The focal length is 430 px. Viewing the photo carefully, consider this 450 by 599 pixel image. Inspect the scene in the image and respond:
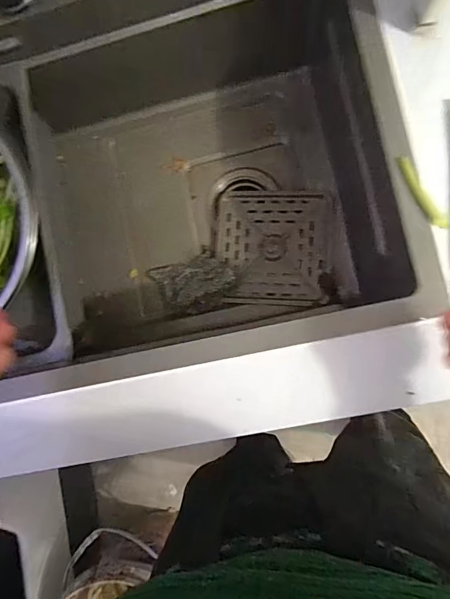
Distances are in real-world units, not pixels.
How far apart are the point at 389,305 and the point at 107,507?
108.7 centimetres

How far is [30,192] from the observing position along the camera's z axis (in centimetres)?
43.2

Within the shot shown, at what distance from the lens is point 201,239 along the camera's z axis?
2.030 ft

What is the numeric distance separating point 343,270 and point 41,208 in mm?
377

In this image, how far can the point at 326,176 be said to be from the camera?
1.883ft

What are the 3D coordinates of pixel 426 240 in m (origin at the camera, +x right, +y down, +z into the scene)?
(0.174, -0.051, 0.367)

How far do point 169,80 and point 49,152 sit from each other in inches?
9.35

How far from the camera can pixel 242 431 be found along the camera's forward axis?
0.384 metres

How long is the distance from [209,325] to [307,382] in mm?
245

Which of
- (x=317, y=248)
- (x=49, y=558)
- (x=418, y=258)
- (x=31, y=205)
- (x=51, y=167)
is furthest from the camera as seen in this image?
(x=49, y=558)

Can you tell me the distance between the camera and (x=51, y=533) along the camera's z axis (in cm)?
97.2

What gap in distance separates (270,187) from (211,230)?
10.3cm

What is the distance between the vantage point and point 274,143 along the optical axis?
23.76 inches

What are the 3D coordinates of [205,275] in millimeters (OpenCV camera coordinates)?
(-27, -32, 577)

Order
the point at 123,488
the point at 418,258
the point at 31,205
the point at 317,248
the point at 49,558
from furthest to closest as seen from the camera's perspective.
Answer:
the point at 123,488, the point at 49,558, the point at 317,248, the point at 31,205, the point at 418,258

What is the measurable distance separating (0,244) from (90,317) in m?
0.177

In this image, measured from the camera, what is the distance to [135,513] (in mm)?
1182

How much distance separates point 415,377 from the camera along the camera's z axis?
0.366 m

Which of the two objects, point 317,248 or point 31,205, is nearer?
point 31,205

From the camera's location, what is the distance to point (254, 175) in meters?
0.610

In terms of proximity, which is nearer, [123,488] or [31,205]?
[31,205]

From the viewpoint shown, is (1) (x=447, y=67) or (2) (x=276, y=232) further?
(2) (x=276, y=232)

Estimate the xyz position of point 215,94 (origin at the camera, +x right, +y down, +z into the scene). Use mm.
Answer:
(-13, -299, 621)
